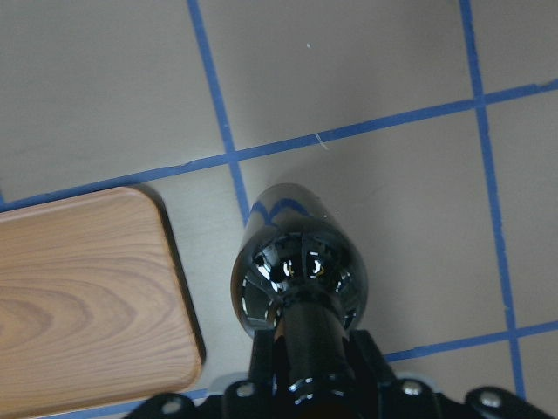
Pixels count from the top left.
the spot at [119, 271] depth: 425 millimetres
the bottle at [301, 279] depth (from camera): 184 millimetres
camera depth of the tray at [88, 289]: 430 millimetres
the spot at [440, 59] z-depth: 378 millimetres
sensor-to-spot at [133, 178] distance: 409 millimetres
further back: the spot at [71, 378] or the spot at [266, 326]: the spot at [71, 378]
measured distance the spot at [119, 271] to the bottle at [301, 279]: 303 millimetres
